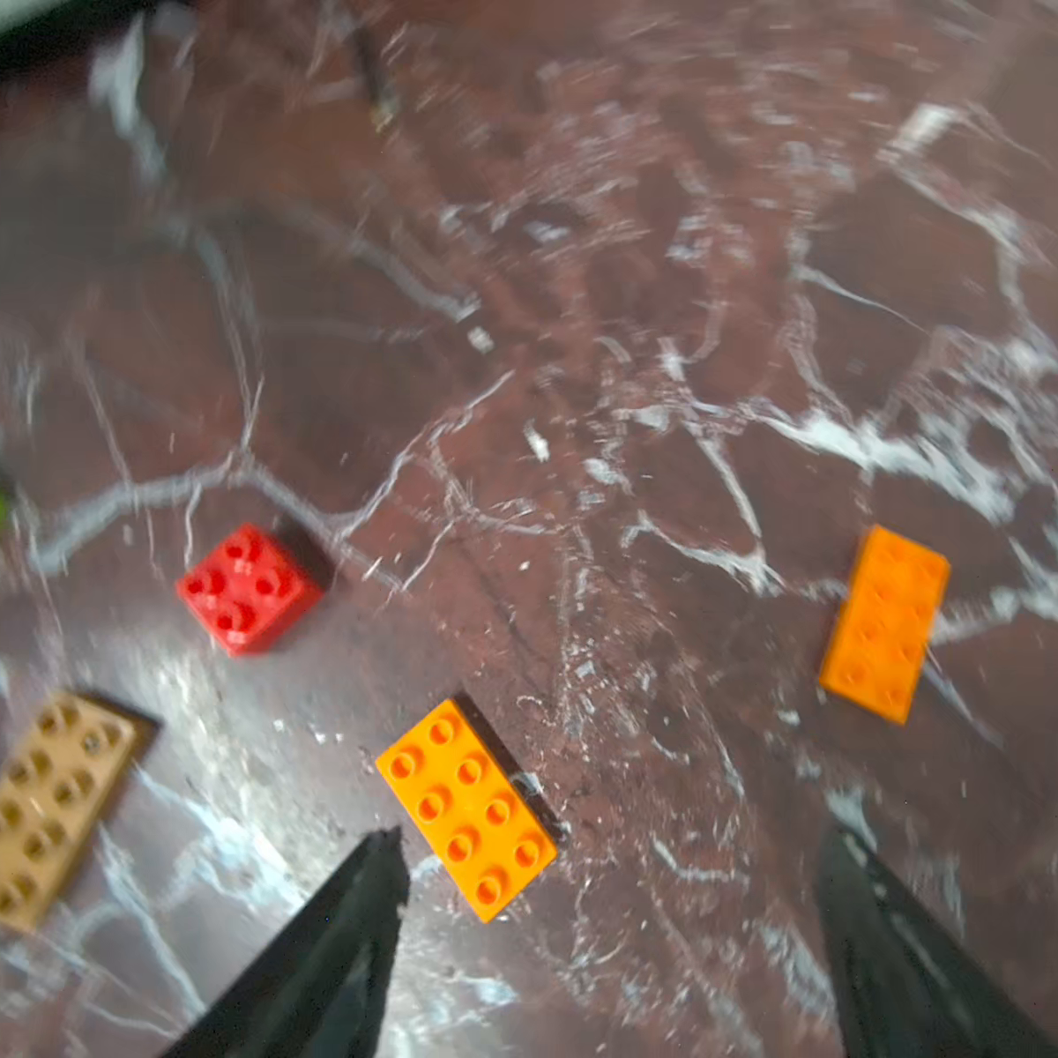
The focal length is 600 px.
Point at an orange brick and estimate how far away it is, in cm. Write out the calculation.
Position in the image: (877, 651)
Edge pixels: (860, 704), (914, 543)
Size in the image = sqrt((914 - 860)**2 + (704 - 543)**2) = 170 px
Actual size ~ 6.3 cm
Depth = focal length * actual size / size in the image = 600 * 6.3 / 170 = 22.2 cm
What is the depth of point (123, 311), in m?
0.256
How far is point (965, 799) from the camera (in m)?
0.229
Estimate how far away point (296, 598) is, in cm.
22.1
